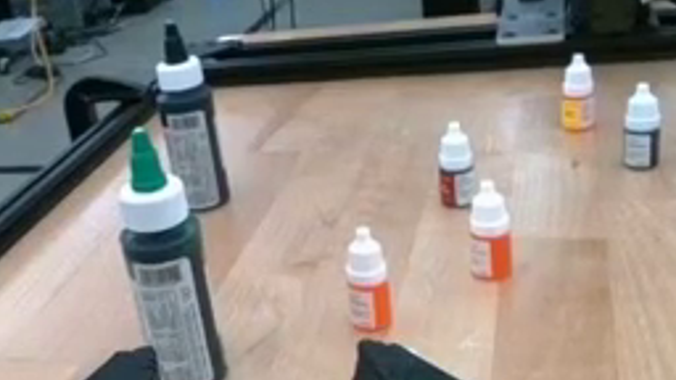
Query: Is the gap between the camera and point (9,267) smaller than 100cm? True or false?
Result: True.
Query: Please verify whether the lens is less than 60cm from point (648,370). True or false?
Result: True.
Query: Checking: how far is point (529,3) from my camera right now in centimeters?
Result: 79.3cm.
Query: Looking at this photo, what's the depth of point (569,196) in centimeters?
Result: 51.8cm.
Query: What depth does the camera see point (537,72) at in centimeters?
Result: 72.0cm.
Query: How far does the camera sit from point (650,191) in centimeters?
Result: 51.5cm.
Query: What distance is point (347,225) from the camera at in centimeters?
Result: 51.4cm.
Query: Not the pixel distance, the real one: how far is point (537,72) from point (9,267) in centimeters?
Result: 44.0cm.
